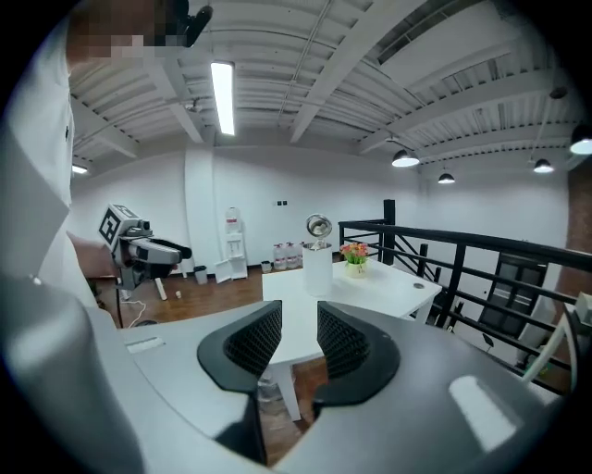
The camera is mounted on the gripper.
<question>I need to know which is nearer the camera, the spot at (184, 168) or the spot at (396, 230). Answer in a sentence.</question>
<answer>It looks like the spot at (396, 230) is nearer.</answer>
<question>Depth of the spot at (302, 220) from the viewer, in cm? No need to be exact. Answer in a sentence.</question>
<answer>It's roughly 317 cm from the lens.</answer>
<question>The spot at (277, 219) is how far from the camera, in cm? No need to be exact. Answer in a sentence.</question>
<answer>It's roughly 301 cm from the lens.</answer>
<question>Measure the spot at (182, 154) to the spot at (396, 230), straight line. Report lengths in cm. No need to be exact. Answer in a sentence.</question>
<answer>It comes to 387 cm.</answer>
<question>Tell me how far into the scene the spot at (182, 154) sits, measured from the camera. Report lengths in cm. No need to be exact. Tell me briefly.</question>
<answer>222 cm or so.</answer>
